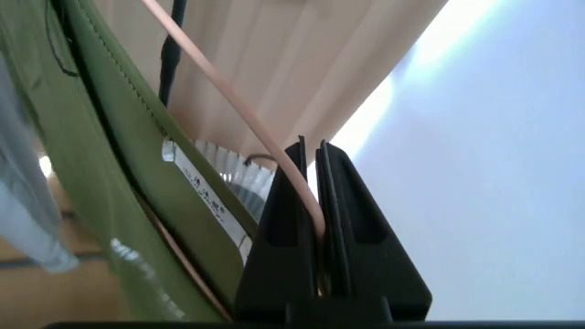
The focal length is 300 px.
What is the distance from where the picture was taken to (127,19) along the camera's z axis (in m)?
0.770

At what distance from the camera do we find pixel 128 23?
2.558 ft
